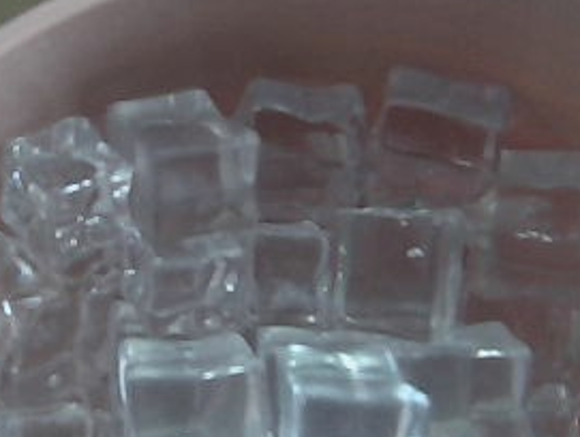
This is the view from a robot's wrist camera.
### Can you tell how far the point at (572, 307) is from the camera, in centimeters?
20.0

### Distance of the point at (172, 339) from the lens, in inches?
7.2

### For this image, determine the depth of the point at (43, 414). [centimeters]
18.4

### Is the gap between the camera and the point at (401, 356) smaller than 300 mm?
Yes

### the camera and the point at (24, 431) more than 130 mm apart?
Yes

